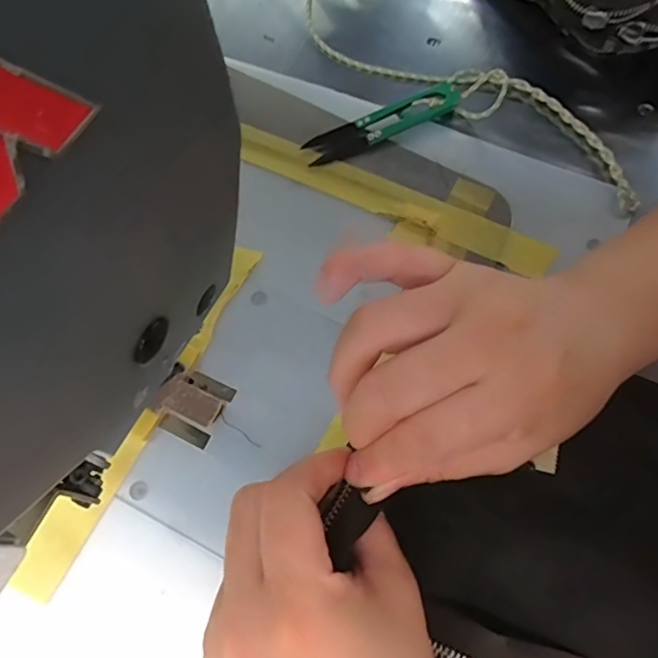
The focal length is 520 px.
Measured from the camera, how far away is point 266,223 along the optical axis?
0.315m

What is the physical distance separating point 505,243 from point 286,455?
173mm

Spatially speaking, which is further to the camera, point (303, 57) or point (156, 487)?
point (303, 57)

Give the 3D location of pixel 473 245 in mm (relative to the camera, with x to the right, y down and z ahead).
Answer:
(84, -48, 303)

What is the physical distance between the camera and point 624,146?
1.325 ft

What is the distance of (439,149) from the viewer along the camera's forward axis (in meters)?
0.331

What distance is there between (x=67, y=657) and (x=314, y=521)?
5.89 inches

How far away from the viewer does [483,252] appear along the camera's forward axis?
302 mm

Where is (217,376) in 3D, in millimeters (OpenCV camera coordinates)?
(-59, 25, 277)

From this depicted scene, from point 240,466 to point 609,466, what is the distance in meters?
0.179

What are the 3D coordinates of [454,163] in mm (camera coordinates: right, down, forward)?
(78, -104, 327)

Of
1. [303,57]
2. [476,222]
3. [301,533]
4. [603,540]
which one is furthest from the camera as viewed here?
[303,57]

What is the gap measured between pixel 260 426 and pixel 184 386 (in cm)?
4.4

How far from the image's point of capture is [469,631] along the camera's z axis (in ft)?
0.713

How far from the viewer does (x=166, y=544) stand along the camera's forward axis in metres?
0.247

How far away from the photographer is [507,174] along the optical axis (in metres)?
0.320

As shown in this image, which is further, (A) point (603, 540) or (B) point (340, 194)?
(B) point (340, 194)

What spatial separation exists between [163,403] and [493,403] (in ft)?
0.564

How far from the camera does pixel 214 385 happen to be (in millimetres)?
277

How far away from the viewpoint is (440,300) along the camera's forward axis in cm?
17.4

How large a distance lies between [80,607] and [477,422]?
202mm

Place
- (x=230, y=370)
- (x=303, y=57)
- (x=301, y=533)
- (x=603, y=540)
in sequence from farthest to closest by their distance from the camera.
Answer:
(x=303, y=57)
(x=230, y=370)
(x=603, y=540)
(x=301, y=533)

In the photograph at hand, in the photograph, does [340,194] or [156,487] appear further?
[340,194]
